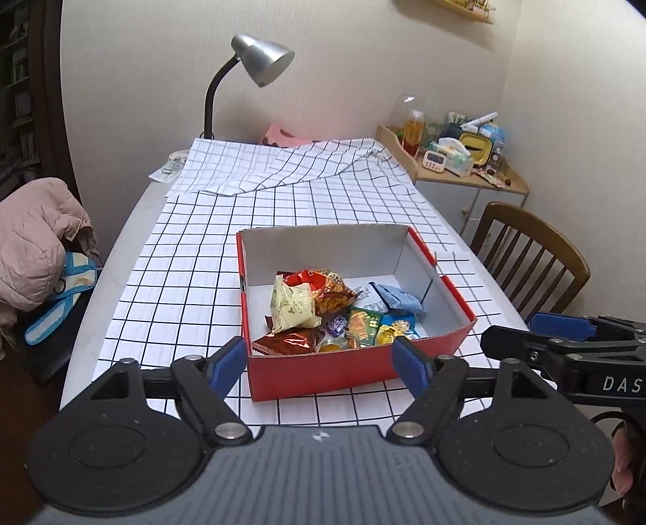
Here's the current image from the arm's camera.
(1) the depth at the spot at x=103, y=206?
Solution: About 104.2 centimetres
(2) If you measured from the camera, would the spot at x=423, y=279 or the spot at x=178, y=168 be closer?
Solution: The spot at x=423, y=279
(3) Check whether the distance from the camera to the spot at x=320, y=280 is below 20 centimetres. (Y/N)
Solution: N
